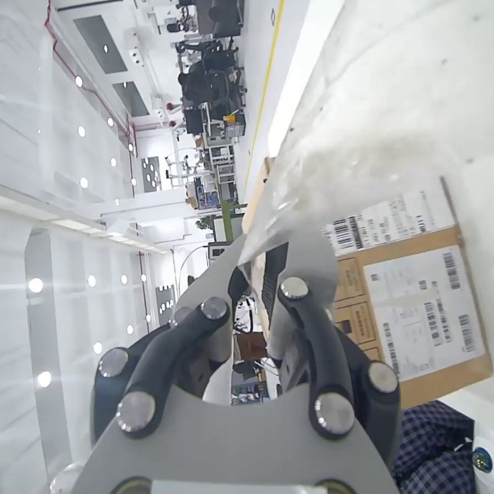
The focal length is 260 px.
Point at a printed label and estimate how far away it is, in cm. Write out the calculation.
Location: (421, 300)
Opposite edges: (411, 255), (439, 369)
Size in pixels = √((439 - 411)² + (369 - 255)²) = 117 px
True size ≈ 9.6 cm
Depth = focal length × true size / size in pixels = 260 × 9.6 / 117 = 21.3 cm
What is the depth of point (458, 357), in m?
0.20
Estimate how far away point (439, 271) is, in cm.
21.4
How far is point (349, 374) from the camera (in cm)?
6.5
